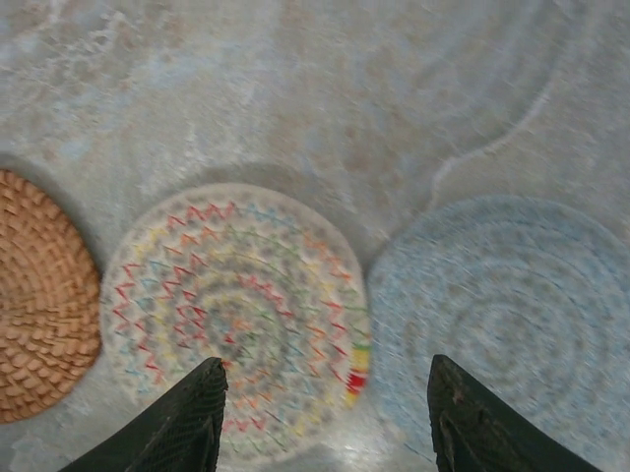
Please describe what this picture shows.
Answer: Three round mats, one brown and woven, one cream with multicoloured zigzags and one blue, lie on a mottled grey surface, with two dark gripper fingers at the bottom edge.
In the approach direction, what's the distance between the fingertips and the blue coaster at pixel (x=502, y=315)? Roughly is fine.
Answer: 4 centimetres
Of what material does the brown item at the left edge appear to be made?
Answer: Woven wicker or a similar plant fibre.
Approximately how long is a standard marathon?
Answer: A standard marathon is approximately 42.2 kilometres long.
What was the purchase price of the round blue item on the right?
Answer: The photo cannot show that.
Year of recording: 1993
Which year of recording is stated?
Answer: 1993
